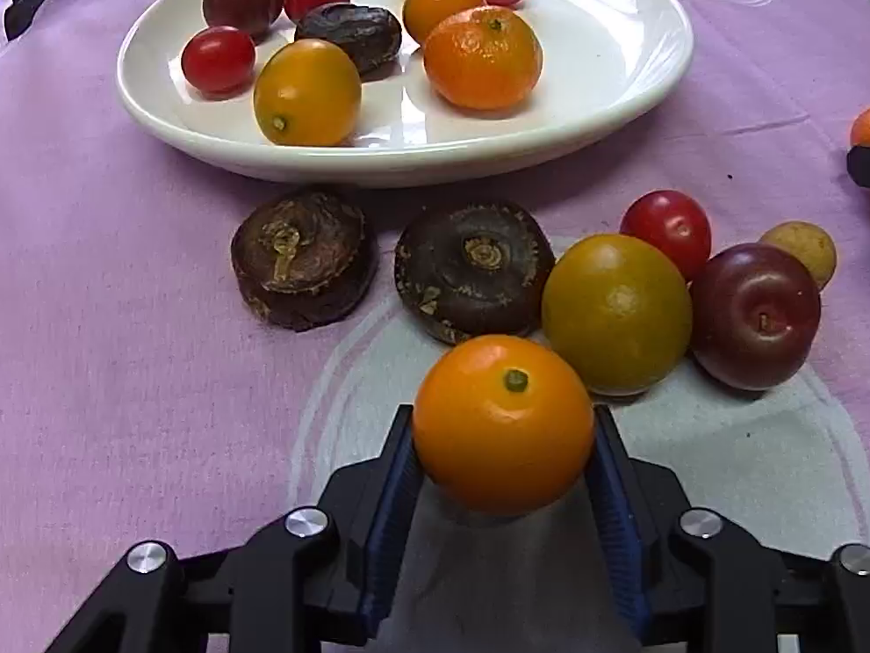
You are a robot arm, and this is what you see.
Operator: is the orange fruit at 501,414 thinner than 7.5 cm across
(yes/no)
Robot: yes
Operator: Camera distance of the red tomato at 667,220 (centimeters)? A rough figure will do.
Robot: ~14 cm
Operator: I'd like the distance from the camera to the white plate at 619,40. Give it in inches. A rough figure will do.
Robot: ~9 in
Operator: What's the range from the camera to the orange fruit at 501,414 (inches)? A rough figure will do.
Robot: ~4 in
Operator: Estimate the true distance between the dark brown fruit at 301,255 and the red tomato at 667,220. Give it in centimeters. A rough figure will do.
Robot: ~10 cm
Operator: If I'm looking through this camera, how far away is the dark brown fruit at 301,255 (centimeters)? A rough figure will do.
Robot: ~13 cm
